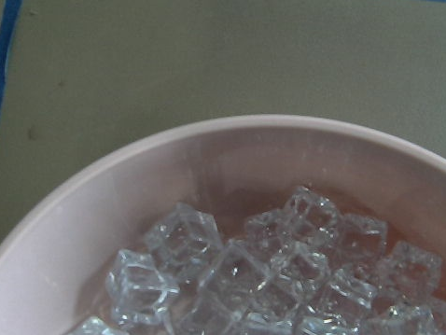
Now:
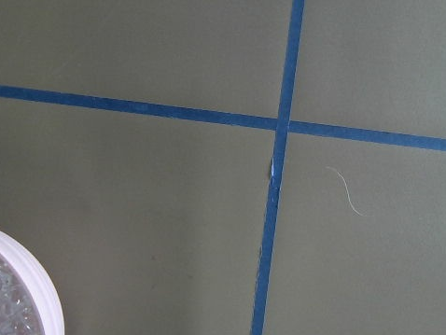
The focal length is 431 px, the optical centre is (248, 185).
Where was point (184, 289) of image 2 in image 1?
out of view
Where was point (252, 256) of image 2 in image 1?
out of view
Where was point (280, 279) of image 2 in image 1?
out of view
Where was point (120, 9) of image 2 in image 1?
out of view
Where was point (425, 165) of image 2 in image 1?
out of view
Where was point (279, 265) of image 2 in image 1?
out of view
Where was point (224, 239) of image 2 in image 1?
out of view
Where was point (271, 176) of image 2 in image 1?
out of view
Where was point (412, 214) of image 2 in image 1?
out of view
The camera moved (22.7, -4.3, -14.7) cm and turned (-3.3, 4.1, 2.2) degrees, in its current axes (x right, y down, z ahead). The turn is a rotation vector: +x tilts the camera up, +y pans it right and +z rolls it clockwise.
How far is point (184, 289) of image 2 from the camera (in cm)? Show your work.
Same point in image 1: out of view, so can't triangulate
Depth ≈ 37.4 cm
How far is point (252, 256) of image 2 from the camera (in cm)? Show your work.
Same point in image 1: out of view, so can't triangulate
Depth ≈ 37.3 cm
